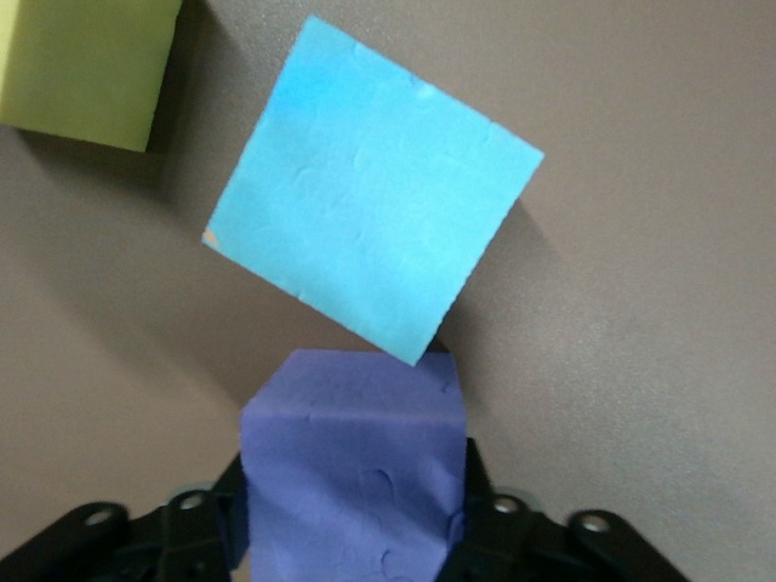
The physical width of the light blue block at 372,187 comes out to 0.060 m.
The purple block at 354,435 is at a depth of 0.124 m.
The light blue block at 372,187 sits 0.108 m from the camera.
